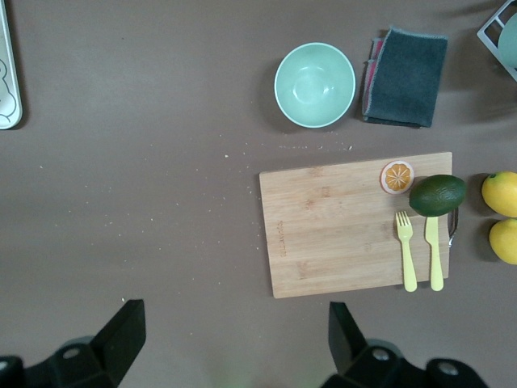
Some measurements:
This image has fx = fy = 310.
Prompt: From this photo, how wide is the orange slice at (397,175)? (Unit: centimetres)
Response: About 5.6 cm

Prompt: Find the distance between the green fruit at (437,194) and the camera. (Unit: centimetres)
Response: About 48.1 cm

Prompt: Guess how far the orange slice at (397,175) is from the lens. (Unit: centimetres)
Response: About 52.6 cm

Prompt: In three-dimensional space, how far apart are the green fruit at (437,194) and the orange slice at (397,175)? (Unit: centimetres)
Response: About 6.9 cm

